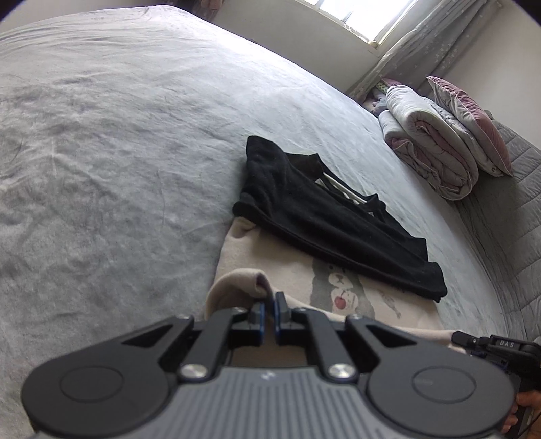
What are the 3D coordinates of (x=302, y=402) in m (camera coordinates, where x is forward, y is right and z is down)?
(0.049, 0.008, 0.038)

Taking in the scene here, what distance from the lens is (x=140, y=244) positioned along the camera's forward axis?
18.2cm

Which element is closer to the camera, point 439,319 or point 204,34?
point 439,319

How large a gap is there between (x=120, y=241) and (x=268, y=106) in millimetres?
454

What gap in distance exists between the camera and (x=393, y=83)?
164.2cm

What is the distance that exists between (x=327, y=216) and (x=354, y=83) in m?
2.34

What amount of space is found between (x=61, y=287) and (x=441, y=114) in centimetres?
144.0

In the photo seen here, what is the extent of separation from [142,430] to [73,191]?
211 mm

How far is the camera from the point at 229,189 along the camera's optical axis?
27.2 cm

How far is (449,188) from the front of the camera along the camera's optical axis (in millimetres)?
936

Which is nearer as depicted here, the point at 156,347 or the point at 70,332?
the point at 156,347

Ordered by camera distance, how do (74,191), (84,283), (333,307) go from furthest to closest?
(333,307), (74,191), (84,283)

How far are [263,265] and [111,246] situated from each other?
0.13 meters

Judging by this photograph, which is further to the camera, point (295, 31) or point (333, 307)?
point (295, 31)

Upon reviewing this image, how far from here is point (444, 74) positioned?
5.253 ft

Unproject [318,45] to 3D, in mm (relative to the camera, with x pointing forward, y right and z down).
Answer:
(1801, 473, -1779)

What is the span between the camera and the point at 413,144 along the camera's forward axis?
89.3cm

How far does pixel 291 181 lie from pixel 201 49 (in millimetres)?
614

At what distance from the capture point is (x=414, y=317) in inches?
11.92

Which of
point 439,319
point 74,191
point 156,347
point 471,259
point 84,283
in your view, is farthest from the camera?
point 471,259

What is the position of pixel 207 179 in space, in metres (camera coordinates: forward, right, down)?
(0.264, -0.065, -0.064)

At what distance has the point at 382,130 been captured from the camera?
3.501 ft

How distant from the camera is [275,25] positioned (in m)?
1.71
